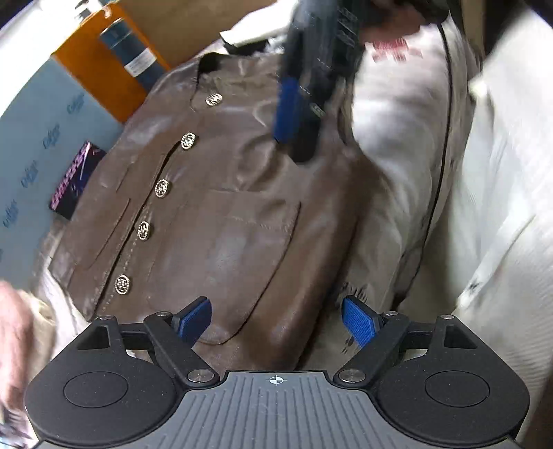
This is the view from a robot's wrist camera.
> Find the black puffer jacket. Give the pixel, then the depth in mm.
can't see any black puffer jacket
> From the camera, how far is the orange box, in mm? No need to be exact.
387
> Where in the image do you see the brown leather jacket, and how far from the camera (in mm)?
<221, 214>, 219 mm
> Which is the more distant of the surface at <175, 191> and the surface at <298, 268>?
surface at <175, 191>
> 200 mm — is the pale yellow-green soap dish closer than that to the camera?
can't see any pale yellow-green soap dish
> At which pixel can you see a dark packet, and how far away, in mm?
<74, 180>, 393 mm
